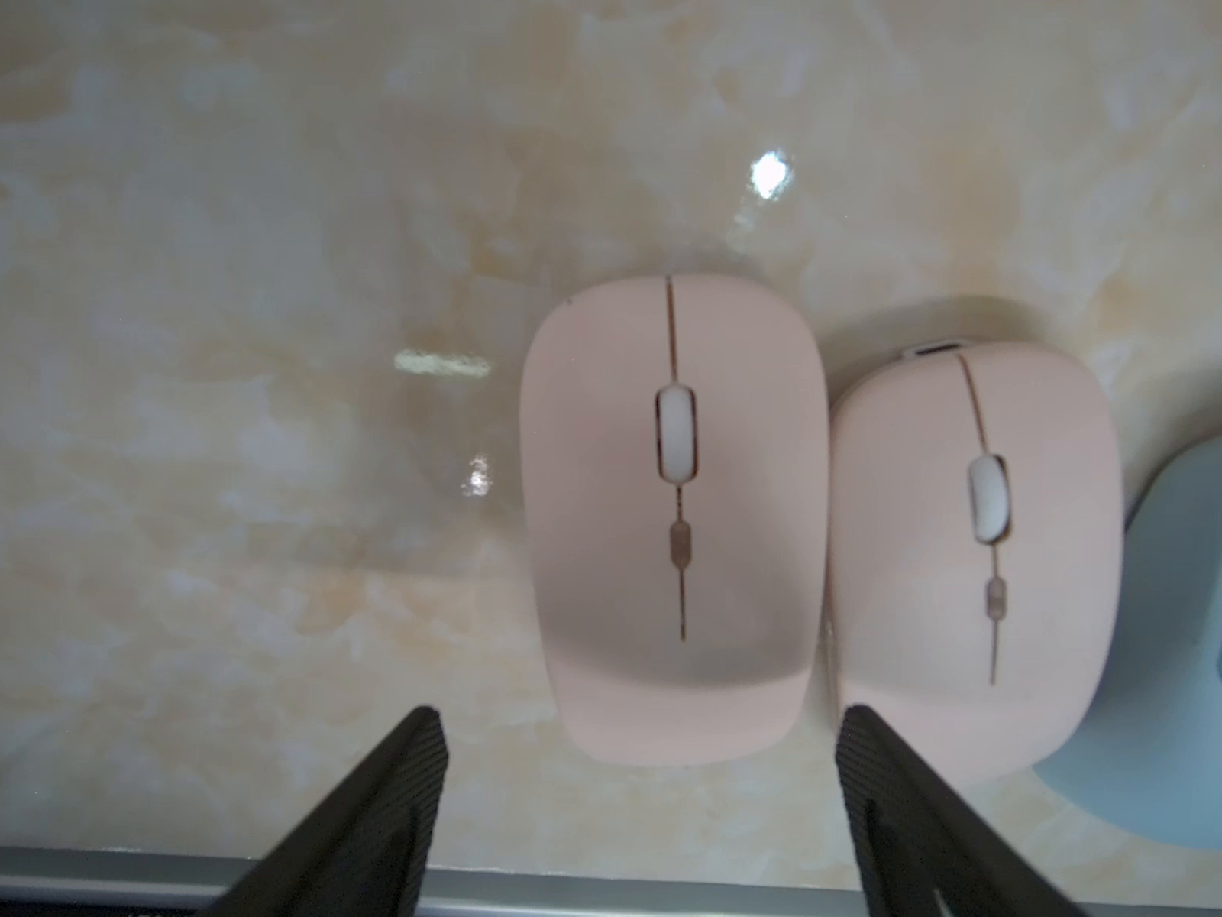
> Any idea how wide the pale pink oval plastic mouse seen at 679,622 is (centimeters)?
5.5 cm
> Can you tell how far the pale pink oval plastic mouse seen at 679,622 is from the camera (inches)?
3.8 in
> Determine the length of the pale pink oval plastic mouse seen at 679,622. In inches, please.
3.8 in
